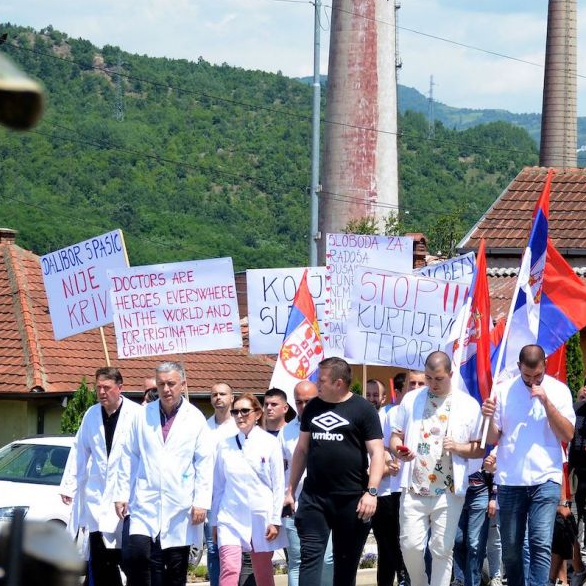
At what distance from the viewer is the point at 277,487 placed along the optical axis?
44.4 ft

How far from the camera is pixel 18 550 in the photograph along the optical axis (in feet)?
7.21

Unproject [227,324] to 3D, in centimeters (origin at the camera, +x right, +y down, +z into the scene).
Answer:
(-66, 32, 1821)

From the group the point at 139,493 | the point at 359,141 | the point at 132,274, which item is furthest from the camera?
the point at 359,141

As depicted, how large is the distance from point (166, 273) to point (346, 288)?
251cm

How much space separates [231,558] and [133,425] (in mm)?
1217

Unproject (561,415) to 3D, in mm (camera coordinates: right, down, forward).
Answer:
(1981, 905, 13131)

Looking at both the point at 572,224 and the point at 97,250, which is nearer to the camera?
the point at 97,250

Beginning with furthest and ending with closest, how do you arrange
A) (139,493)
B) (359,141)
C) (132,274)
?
(359,141), (132,274), (139,493)

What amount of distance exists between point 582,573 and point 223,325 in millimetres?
4528

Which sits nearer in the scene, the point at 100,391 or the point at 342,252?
the point at 100,391

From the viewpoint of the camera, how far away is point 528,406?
13.3 metres

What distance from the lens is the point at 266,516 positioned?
43.4ft

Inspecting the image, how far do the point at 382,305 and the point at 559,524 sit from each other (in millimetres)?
4165

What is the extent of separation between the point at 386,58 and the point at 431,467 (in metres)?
36.0

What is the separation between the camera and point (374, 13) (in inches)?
1881

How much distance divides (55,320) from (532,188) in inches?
1428

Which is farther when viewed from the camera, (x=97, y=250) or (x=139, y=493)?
(x=97, y=250)

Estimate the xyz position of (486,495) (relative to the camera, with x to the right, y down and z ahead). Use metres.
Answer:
(1.62, 1.70, 14.93)

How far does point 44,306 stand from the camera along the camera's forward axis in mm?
44555

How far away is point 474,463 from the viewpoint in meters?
14.6

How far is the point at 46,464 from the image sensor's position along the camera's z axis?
17150 millimetres

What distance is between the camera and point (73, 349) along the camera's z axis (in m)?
43.5
